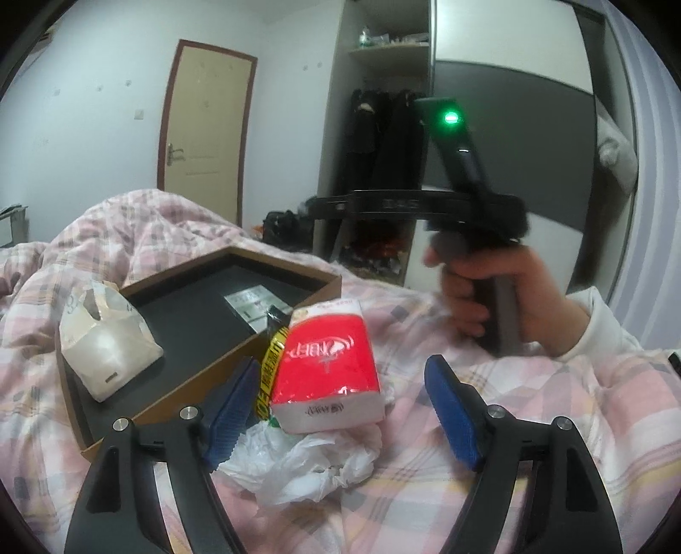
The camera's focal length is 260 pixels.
Q1. Camera-to-pixel x=508, y=114 range in cm? Reply in plain English.
A1. 68.4 cm.

Q2. Camera-to-pixel x=509, y=126 range in cm? Reply in plain English.
A2. 70.1 cm.

Q3. Camera-to-pixel x=218, y=484 range in cm? Reply in plain English.
A3. 11.0 cm.

Q4. Camera-to-pixel x=467, y=186 range in cm? Reply in plain English.
A4. 15.7 cm.

Q5. Camera-to-pixel x=228, y=419 range in cm? Reply in plain English.
A5. 7.6 cm.

Q6. Camera-to-pixel x=516, y=312 range in cm? Reply in plain English.
A6. 17.2 cm.

Q7. Please report the distance between the lens and pixel x=522, y=172. Use cm. Reply in plain English.
A7. Pixel x=522, y=172 sits about 73.9 cm away.

